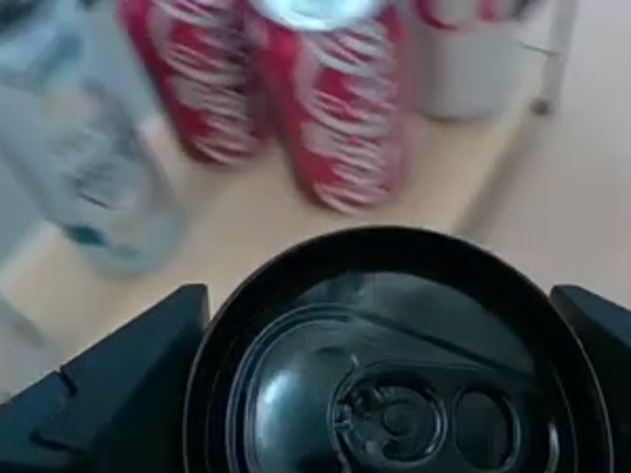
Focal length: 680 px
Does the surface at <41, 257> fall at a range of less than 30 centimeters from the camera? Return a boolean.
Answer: false
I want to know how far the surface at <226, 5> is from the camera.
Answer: 31.5 centimeters
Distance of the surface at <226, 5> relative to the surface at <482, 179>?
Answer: 16.8 centimeters
